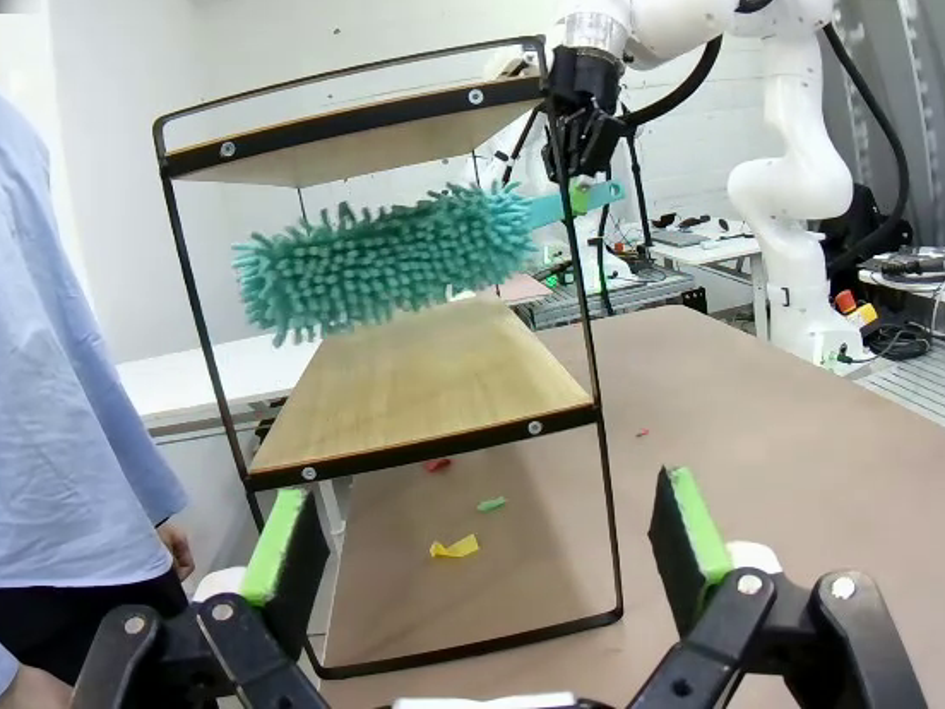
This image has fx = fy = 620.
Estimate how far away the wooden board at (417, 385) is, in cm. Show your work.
Physical span ≈ 19.2 cm
Endpoints: (280, 416), (552, 355)
Span in pixels = √((552 − 280)² + (416 − 355)²) = 279 px
Depth = focal length × physical span ÷ span in pixels = 620 × 19.2 ÷ 279 = 42.7 cm
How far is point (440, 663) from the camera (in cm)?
35.7
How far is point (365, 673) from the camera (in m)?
0.356
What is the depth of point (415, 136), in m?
0.341
